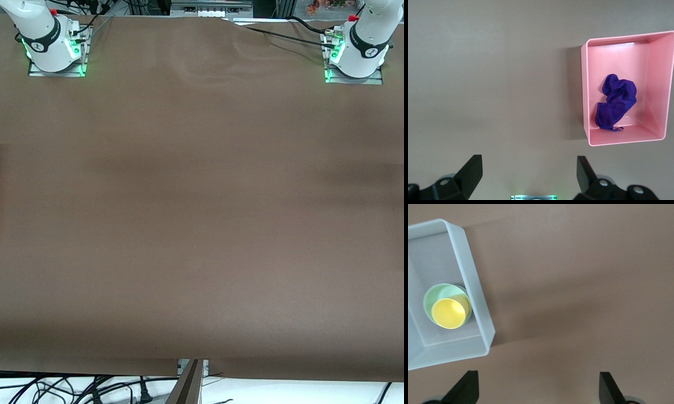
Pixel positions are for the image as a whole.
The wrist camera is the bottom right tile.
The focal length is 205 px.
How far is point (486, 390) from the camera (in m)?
0.646
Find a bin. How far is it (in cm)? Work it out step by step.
Location: (469, 269)
Endpoints: (416, 224), (444, 363)
Span in pixels = √((444 − 416)² + (363 − 224)²) = 142 px
True span ≈ 32.4 cm
Depth = focal length × true span / span in pixels = 205 × 32.4 / 142 = 46.8 cm
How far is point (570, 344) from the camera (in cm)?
60.6
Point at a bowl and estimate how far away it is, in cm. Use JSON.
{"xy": [435, 294], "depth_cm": 54.7}
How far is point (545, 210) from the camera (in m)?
0.506
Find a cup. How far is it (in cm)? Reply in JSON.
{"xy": [450, 312], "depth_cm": 49.9}
